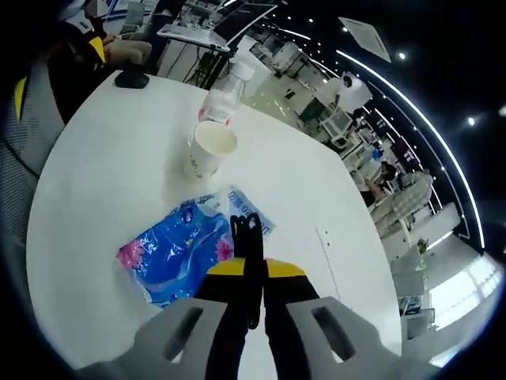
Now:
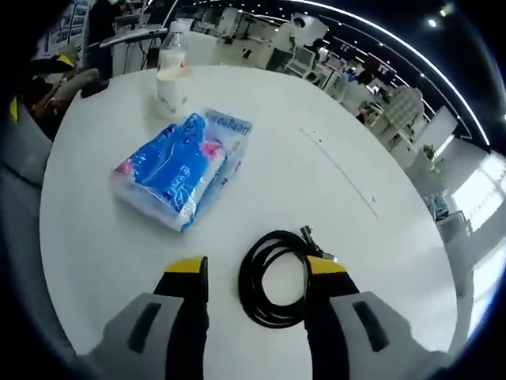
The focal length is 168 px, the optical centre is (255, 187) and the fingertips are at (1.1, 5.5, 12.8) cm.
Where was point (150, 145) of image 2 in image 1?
[165, 226]
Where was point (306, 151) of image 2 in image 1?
[312, 257]
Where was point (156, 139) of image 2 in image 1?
[172, 219]
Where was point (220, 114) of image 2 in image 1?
[246, 199]
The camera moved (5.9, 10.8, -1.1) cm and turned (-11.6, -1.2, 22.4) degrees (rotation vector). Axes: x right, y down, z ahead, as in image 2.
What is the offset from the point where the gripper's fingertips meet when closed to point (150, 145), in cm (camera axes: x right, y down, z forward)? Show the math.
Same point in image 1: (165, 226)
Lens distortion: too large to triangulate
Depth by eye ~ 18.2 cm
Right of the camera ~ -13.7 cm
Down from the camera ~ -5.5 cm
From the fingertips = (right, down, depth) - fingertips = (-13.7, -5.5, 18.2) - (1.1, 5.5, 12.8) = (-14.8, -11.0, 5.4) cm
Between the fingers? no
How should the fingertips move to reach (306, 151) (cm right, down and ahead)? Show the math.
Same point in image 1: (312, 257)
Lens distortion: too large to triangulate
Depth by eye ~ 33.5 cm
Right of the camera ~ 10.6 cm
Down from the camera ~ -7.6 cm
From the fingertips = (right, down, depth) - fingertips = (10.6, -7.6, 33.5) - (1.1, 5.5, 12.8) = (9.5, -13.1, 20.7) cm
Between the fingers? no
